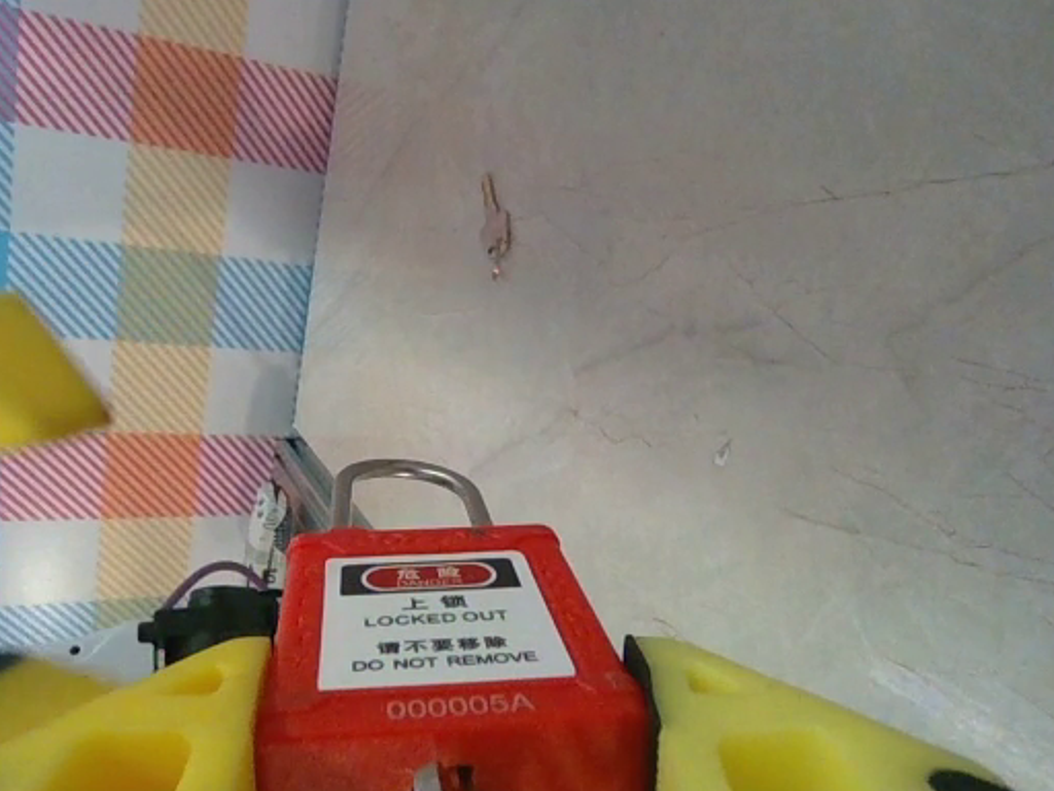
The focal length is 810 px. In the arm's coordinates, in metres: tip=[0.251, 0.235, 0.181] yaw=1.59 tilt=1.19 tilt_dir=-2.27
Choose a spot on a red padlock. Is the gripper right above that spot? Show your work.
Red padlock: pixel (445, 649)
Where the gripper would land: (450, 689)
Gap right in the picture: about 0.007 m
Gap up in the picture: about 0.005 m
Picture right, in the arm's axes = (cos(yaw), sin(yaw)) = (cos(1.59), sin(1.59)) = (-0.019, 1.000)
Picture up, in the arm's axes = (-sin(yaw), cos(yaw)) = (-1.000, -0.019)
Move = gap right * picture right + gap up * picture up = 0.007 * (-0.019, 1.000) + 0.005 * (-1.000, -0.019) = (-0.005, 0.007) m
New position = tip + move = (0.251, 0.235) + (-0.005, 0.007) = (0.246, 0.242) m
Length of the move = sqrt((-0.005)^2 + 0.007^2) = 0.009 m
Lined up (within 0.02 m)? 0.009 < 0.02, so yes
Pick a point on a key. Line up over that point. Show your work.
Key: pixel (493, 221)
Where the gripper would land: (450, 689)
Gap right in the picture: about -0.264 m (as if seen from straight overhead; perspective puts the point's pixel right of the landing spot)
Gap up in the picture: about 0.190 m
Picture right, in the arm's axes = (cos(yaw), sin(yaw)) = (cos(1.59), sin(1.59)) = (-0.019, 1.000)
Picture up, in the arm's axes = (-sin(yaw), cos(yaw)) = (-1.000, -0.019)
Move = gap right * picture right + gap up * picture up = -0.264 * (-0.019, 1.000) + 0.190 * (-1.000, -0.019) = (-0.185, -0.268) m
New position = tip + move = (0.251, 0.235) + (-0.185, -0.268) = (0.066, -0.033) m
Length of the move = sqrt((-0.185)^2 + (-0.268)^2) = 0.326 m
Lined up to begin with (within 0.02 m)? 0.326 >= 0.02, so no
